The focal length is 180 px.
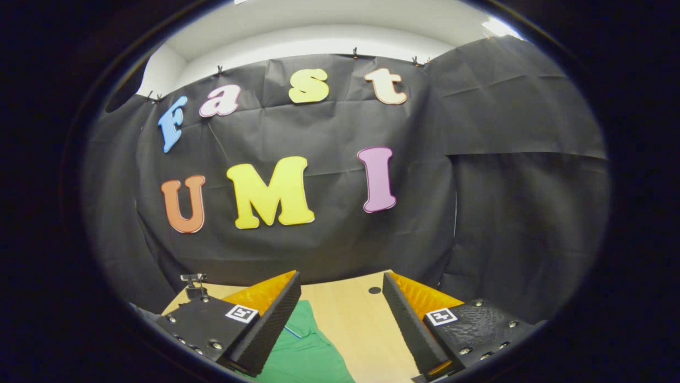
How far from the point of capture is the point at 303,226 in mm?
721

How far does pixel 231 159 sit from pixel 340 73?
0.785 meters

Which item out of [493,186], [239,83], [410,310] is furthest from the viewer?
[239,83]

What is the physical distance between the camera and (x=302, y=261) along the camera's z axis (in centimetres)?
71.2

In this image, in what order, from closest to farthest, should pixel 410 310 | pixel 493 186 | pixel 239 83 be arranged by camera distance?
pixel 410 310, pixel 493 186, pixel 239 83

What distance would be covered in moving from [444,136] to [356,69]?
2.240 feet

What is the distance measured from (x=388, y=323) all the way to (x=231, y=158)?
0.958 meters

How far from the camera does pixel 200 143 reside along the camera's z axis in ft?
2.046

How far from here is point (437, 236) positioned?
789 millimetres

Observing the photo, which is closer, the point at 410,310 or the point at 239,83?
the point at 410,310

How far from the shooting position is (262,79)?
0.699 m

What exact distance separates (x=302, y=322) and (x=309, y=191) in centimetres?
59.3

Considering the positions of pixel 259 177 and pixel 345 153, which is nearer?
pixel 259 177

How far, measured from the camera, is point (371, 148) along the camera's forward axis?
2.540ft

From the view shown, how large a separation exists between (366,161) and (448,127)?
1.748 ft

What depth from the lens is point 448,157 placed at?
823 millimetres

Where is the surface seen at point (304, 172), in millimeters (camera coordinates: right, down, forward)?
(-152, -90, 737)

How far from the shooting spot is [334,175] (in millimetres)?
756

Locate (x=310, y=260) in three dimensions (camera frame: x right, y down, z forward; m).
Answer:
(-0.130, 0.347, 0.719)

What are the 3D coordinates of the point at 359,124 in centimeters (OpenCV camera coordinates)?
(9.0, -36.5, 79.4)

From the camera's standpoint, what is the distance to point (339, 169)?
76.1 centimetres

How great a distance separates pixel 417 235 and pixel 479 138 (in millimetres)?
634

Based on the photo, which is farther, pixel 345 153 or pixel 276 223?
pixel 345 153
